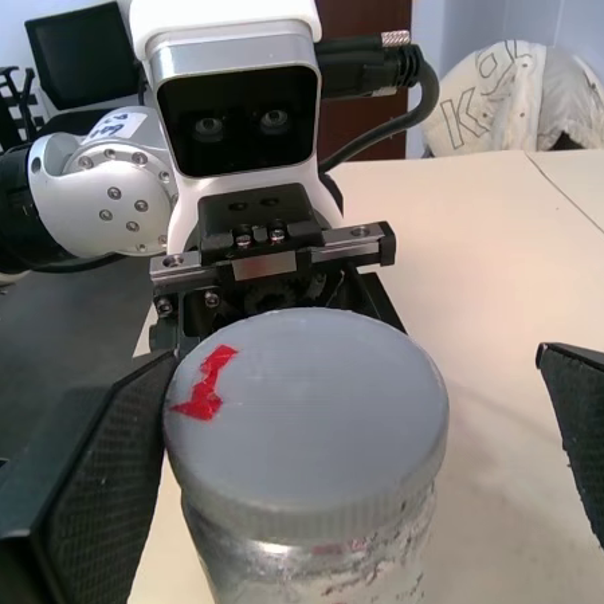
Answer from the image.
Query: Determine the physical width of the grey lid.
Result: about 0.045 m
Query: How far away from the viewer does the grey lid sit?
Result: about 0.083 m
